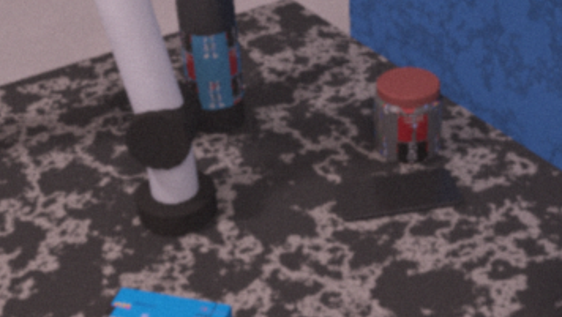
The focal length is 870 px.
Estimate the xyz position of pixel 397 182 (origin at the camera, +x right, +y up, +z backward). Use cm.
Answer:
(14.1, -2.9, -106.4)

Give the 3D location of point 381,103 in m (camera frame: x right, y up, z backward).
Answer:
(0.124, 0.068, -1.076)

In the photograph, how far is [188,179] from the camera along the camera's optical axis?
1.009 metres

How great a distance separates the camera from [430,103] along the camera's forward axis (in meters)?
1.063

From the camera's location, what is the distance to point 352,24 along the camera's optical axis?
1.653 metres

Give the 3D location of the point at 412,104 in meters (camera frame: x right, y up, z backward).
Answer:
(0.160, 0.065, -1.053)

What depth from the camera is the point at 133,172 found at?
113.3 cm

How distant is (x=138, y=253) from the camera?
1003 mm

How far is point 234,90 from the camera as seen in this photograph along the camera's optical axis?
1.168 metres

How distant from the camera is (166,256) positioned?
39.19 inches

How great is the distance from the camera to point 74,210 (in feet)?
3.530

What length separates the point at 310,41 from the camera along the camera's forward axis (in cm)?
139.9
